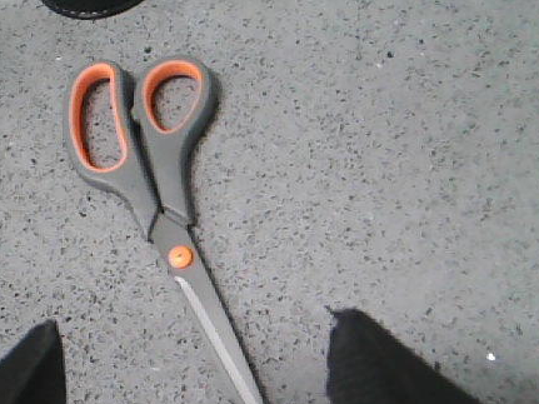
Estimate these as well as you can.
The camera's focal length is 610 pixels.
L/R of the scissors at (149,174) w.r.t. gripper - left
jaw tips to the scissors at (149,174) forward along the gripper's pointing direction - 17.3cm
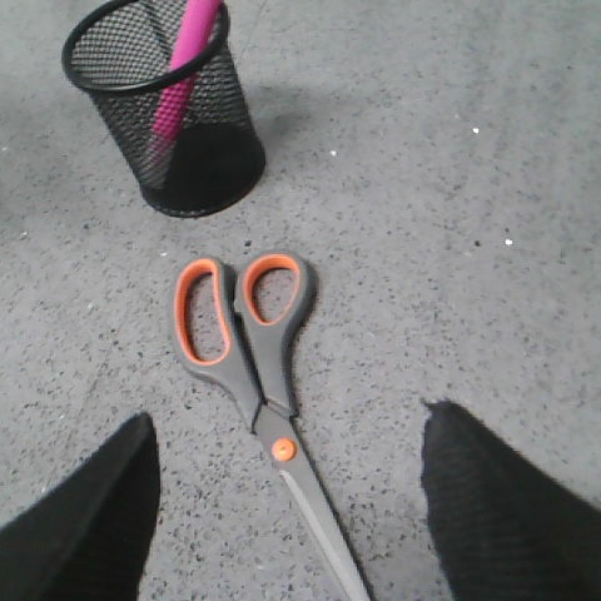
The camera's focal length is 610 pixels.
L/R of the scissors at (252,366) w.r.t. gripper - left
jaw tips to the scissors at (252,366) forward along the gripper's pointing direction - 16.5cm
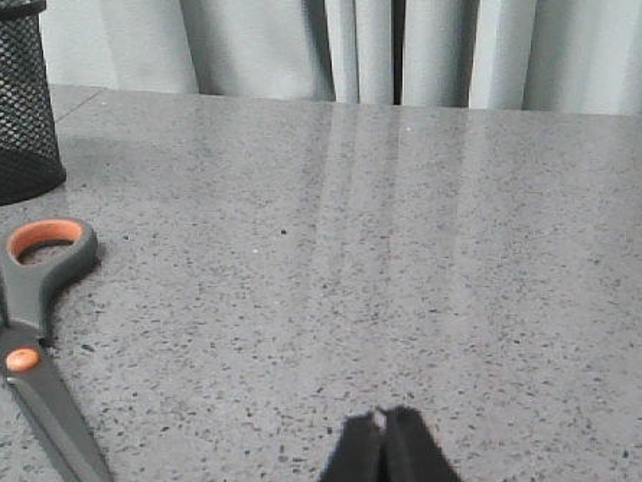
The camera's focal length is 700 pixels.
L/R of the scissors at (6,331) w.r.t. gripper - left
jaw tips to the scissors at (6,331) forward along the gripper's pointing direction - 13.6cm
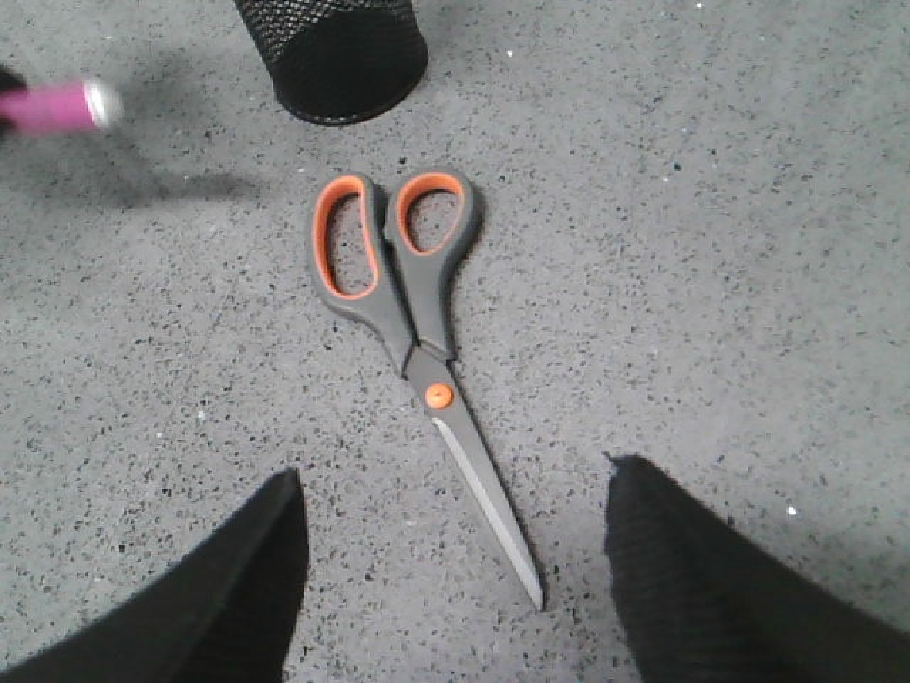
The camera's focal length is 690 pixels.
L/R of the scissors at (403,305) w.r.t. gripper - left
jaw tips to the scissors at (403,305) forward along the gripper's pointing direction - 16.9cm
